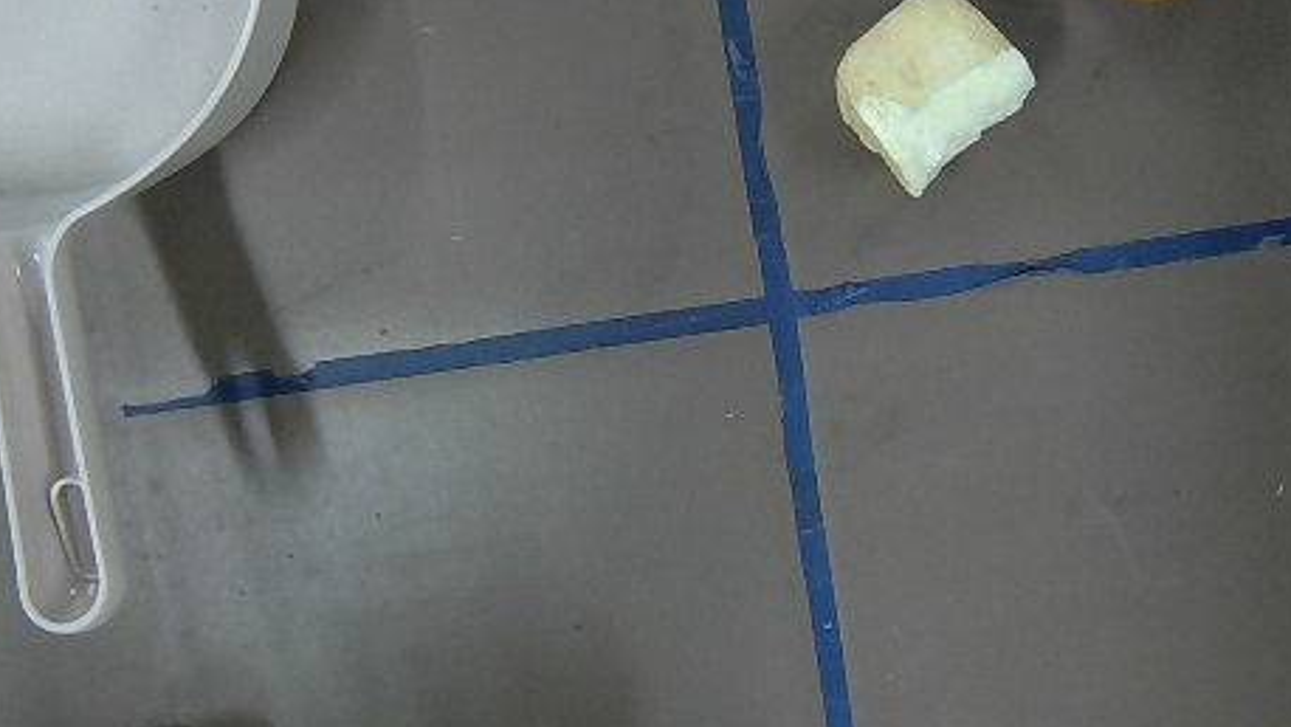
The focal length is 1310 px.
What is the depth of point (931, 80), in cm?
42.5
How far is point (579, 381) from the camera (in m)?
0.486
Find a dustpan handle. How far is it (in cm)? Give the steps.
Pixel: (29, 325)
Edges: (6, 237), (83, 629)
Apparent span = √((83 - 6)² + (629 - 237)²) = 399 px
True span ≈ 12.9 cm
Distance from the camera = focal length × true span / apparent span = 1310 × 12.9 / 399 = 42.4 cm
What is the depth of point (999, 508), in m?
0.486
